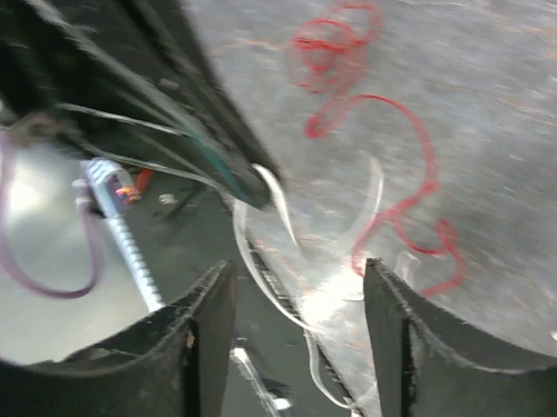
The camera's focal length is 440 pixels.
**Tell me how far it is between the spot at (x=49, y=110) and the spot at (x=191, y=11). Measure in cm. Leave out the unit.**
42.9

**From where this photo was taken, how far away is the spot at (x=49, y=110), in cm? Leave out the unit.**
16.5

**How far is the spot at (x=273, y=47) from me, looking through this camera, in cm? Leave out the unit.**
46.6

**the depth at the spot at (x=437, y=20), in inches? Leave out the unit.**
15.2

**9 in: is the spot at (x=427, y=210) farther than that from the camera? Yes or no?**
yes

